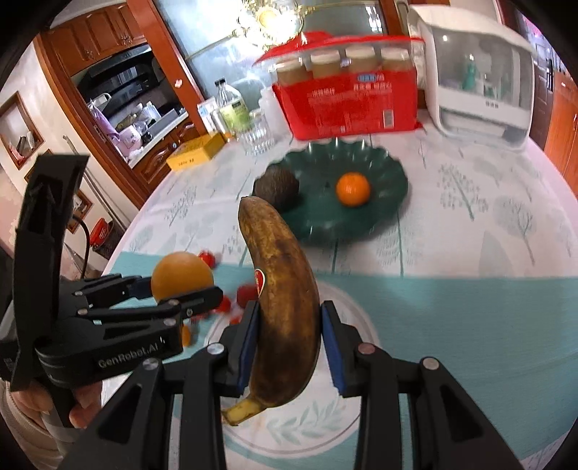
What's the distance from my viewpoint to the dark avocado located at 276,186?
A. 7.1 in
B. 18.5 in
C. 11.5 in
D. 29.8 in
C.
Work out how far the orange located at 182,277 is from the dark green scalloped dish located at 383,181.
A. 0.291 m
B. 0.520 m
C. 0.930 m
A.
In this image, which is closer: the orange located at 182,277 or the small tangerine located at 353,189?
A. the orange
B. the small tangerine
A.
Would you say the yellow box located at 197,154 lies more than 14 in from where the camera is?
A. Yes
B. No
A.
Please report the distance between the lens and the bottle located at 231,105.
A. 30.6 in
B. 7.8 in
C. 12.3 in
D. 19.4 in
D.
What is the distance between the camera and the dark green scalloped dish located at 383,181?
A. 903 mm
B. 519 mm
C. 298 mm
C.
